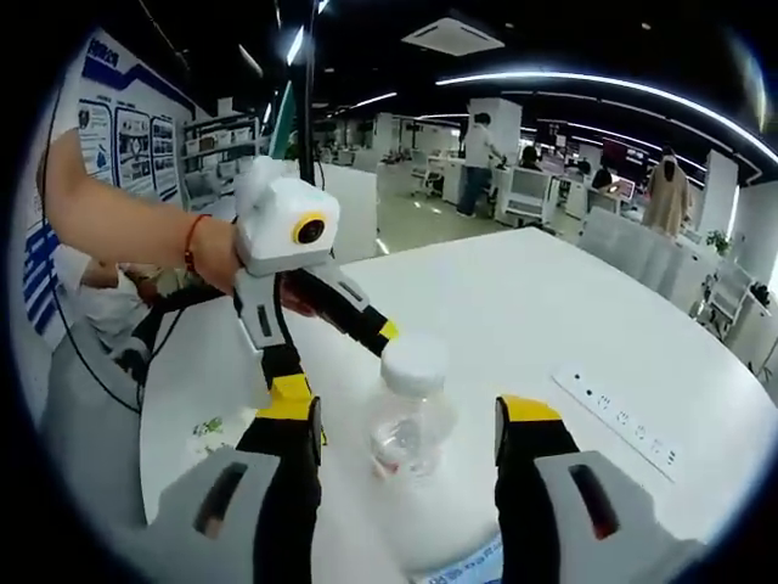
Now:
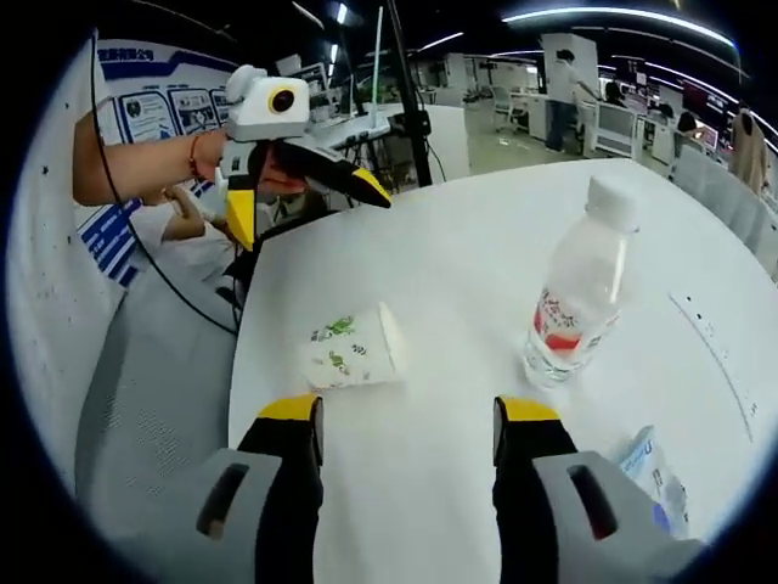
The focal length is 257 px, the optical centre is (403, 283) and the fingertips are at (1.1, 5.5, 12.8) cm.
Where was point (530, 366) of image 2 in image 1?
[387, 469]
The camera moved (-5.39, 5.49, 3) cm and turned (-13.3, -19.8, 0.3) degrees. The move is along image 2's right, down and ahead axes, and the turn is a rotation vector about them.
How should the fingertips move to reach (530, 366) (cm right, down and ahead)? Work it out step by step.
Match in image 1: (387, 469)
Lens distortion: too large to triangulate
Estimated depth ~ 18.6 cm
Right of the camera ~ 10.6 cm
Down from the camera ~ 6.9 cm
Offset = (right, down, depth) - fingertips = (10.6, 6.9, 18.6) - (1.1, 5.5, 12.8) = (9.5, 1.4, 5.8) cm
If I closed now, would that point be between the fingertips? no
